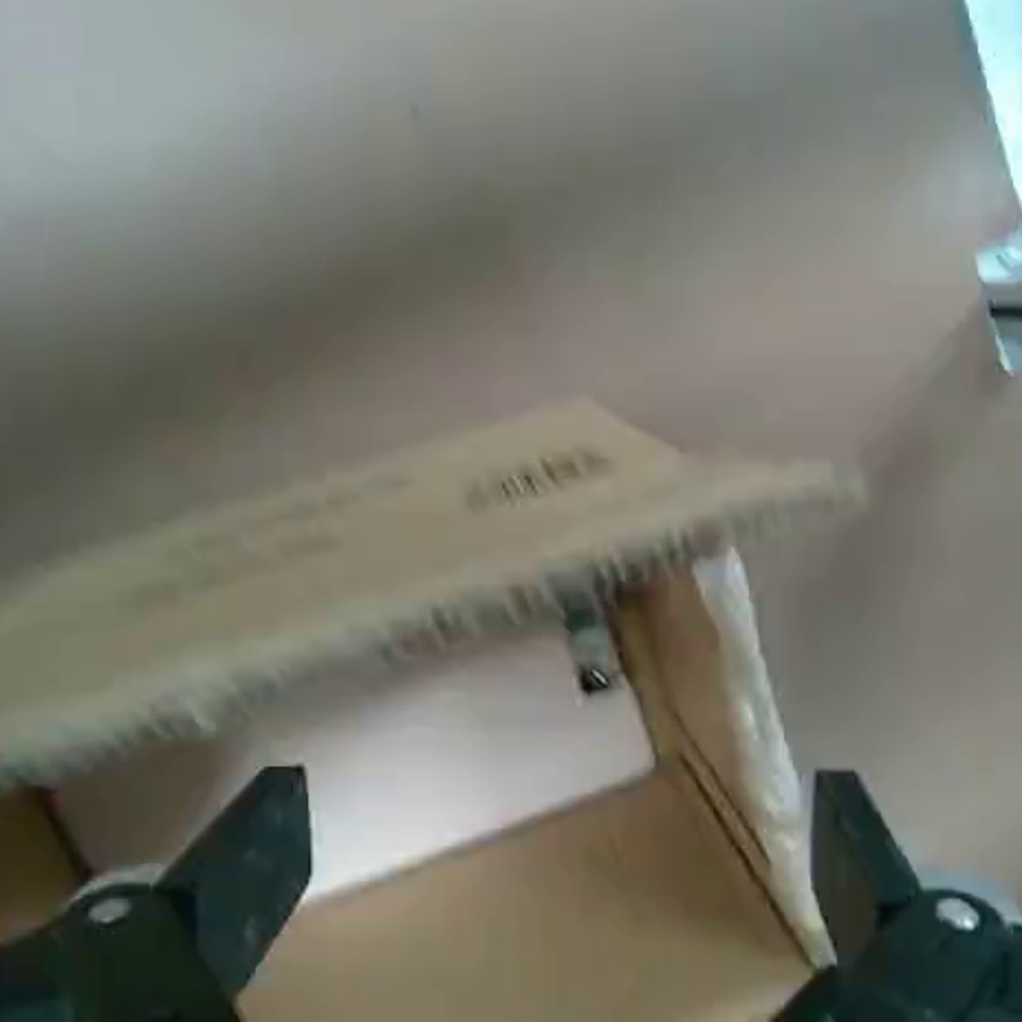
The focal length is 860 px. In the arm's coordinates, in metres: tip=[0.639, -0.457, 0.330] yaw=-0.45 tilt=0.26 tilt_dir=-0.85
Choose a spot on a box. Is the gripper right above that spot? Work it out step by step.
Box: pixel (655, 899)
Spot straight below the gripper: (462, 467)
Error right in the image ≈ 0.072 m
Error up in the image ≈ -0.186 m
Image right, in the arm's axes = (cos(yaw), sin(yaw)) = (cos(-0.45), sin(-0.45)) = (0.900, -0.435)
Image up, in the arm's axes = (-sin(yaw), cos(yaw)) = (0.435, 0.900)
Move = error right * image right + error up * image up = 0.072 * (0.900, -0.435) + (-0.186) * (0.435, 0.900) = (-0.016, -0.199) m
Target = tip + move = (0.639, -0.457) + (-0.016, -0.199) = (0.623, -0.656) m
Length of the move = sqrt((-0.016)^2 + (-0.199)^2) = 0.200 m
Lined up (within 0.02 m)? 0.200 >= 0.02, so no
